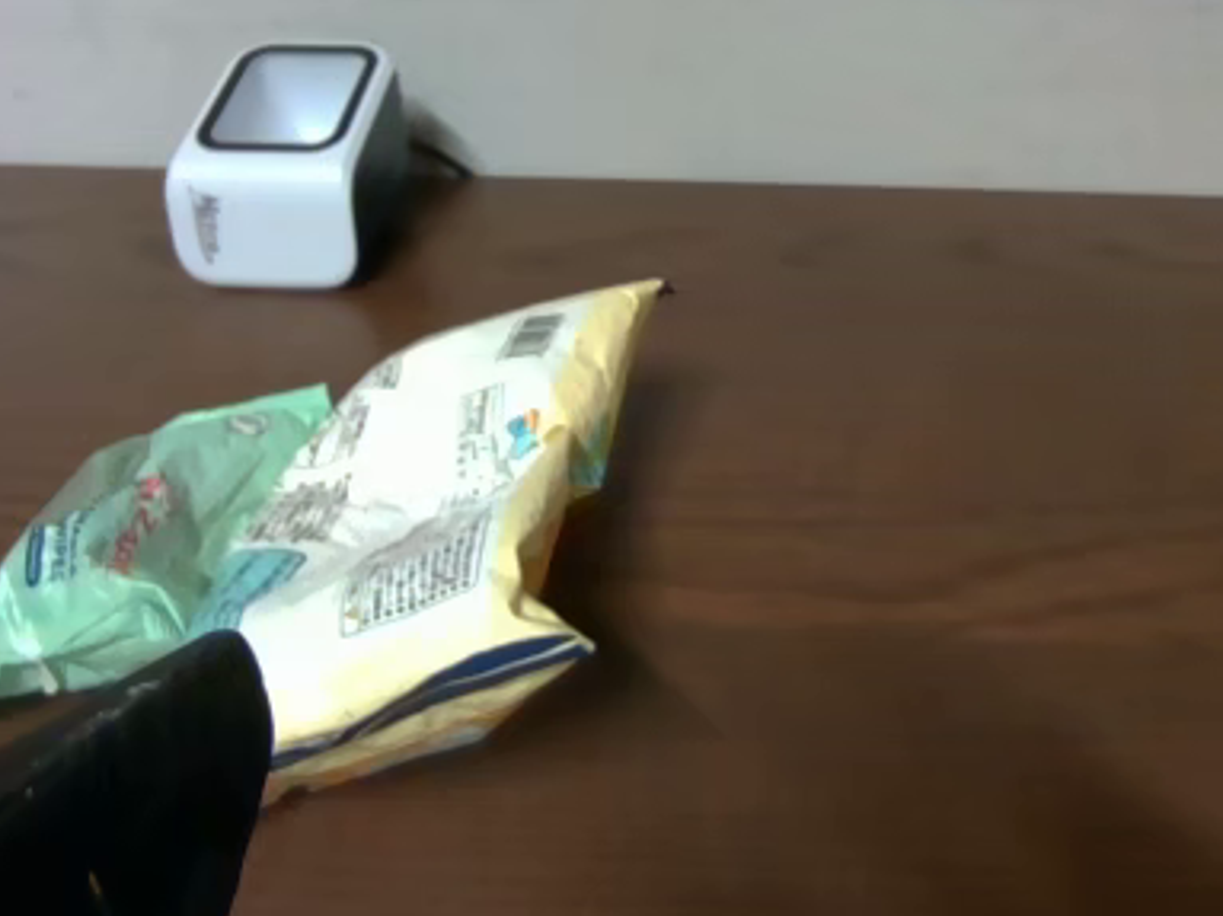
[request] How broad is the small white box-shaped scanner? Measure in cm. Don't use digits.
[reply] eleven centimetres
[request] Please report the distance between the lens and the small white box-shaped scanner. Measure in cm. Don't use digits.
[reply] forty-seven centimetres
